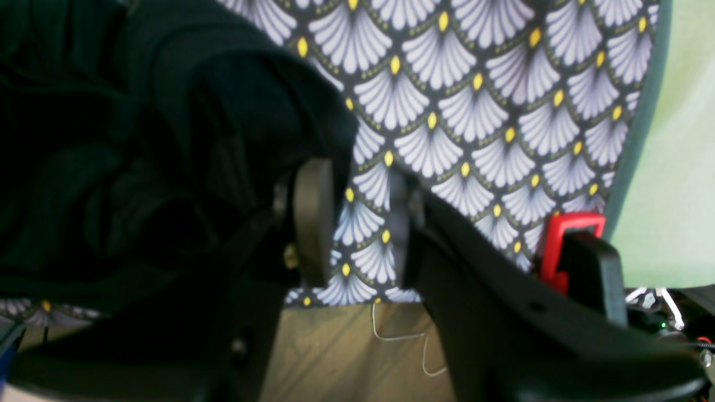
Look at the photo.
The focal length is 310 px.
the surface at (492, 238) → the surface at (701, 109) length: 14.0 cm
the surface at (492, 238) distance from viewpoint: 16.5 cm
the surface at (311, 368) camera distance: 106.7 cm
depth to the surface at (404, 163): 14.3 cm
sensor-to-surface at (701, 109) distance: 16.8 cm
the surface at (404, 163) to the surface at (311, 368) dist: 111.7 cm
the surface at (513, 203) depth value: 16.0 cm
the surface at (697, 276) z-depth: 22.1 cm
